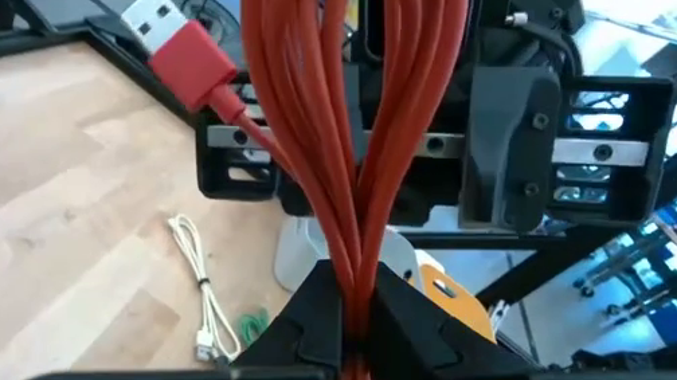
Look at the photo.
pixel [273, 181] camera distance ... 7.9 in
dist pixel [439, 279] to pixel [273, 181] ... 21.0 in
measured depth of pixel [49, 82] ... 20.1 in
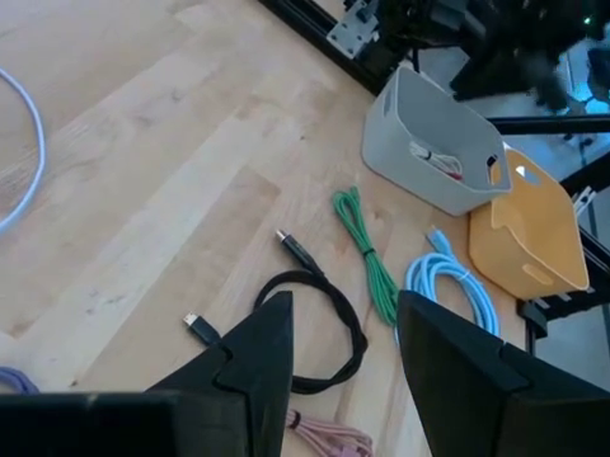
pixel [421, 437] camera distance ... 15.1 in
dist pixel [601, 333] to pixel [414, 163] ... 98.5 in
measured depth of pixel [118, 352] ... 11.5 in
